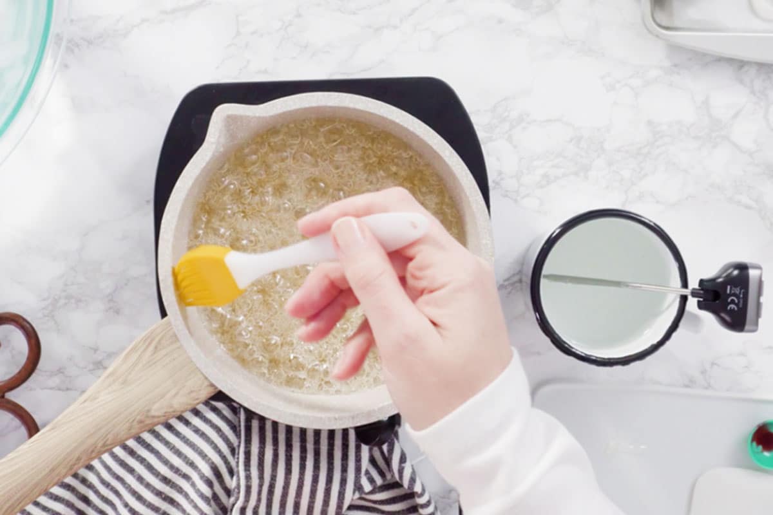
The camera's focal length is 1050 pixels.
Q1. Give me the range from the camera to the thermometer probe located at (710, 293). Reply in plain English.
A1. Approximately 0.626 metres.

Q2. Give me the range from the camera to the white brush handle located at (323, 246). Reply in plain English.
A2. Approximately 0.551 metres.

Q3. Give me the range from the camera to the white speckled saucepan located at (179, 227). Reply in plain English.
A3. Approximately 0.580 metres.

